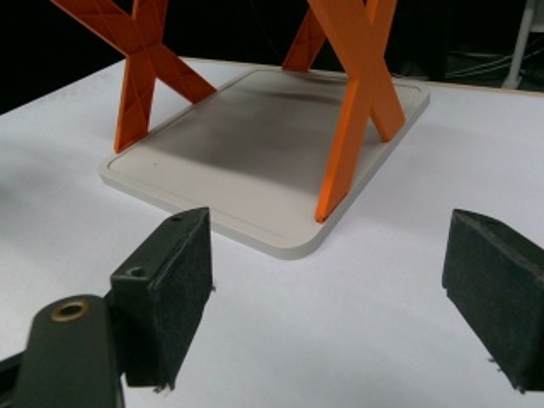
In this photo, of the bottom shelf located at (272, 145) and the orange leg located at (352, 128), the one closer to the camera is the orange leg.
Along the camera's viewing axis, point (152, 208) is 12 inches out.
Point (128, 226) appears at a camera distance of 12 inches.
